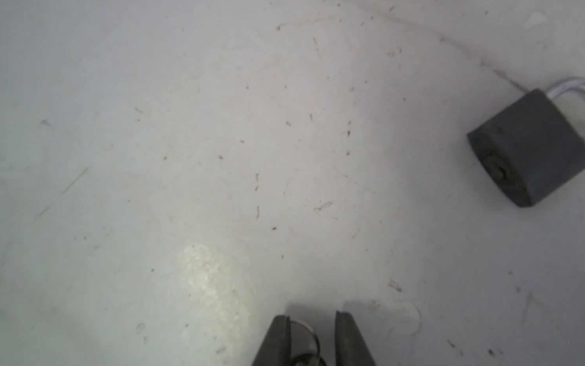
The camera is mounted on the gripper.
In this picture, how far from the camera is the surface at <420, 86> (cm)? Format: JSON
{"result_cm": 10.7}
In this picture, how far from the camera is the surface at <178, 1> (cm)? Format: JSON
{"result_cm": 12.4}
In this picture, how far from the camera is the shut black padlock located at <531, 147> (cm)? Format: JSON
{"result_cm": 8.8}
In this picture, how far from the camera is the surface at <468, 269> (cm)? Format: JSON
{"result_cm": 9.6}
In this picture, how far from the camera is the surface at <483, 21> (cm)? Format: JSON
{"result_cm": 10.8}
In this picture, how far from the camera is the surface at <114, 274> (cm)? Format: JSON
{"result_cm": 11.0}
